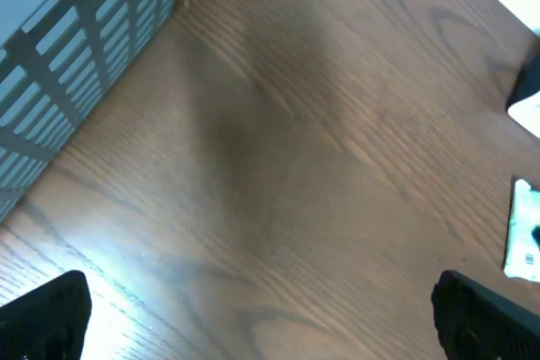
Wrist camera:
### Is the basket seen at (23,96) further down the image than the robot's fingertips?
no

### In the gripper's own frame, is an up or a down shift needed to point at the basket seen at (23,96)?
up

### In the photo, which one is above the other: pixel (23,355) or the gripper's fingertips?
the gripper's fingertips

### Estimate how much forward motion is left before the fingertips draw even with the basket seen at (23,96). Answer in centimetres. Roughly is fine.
11

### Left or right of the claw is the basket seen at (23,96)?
left

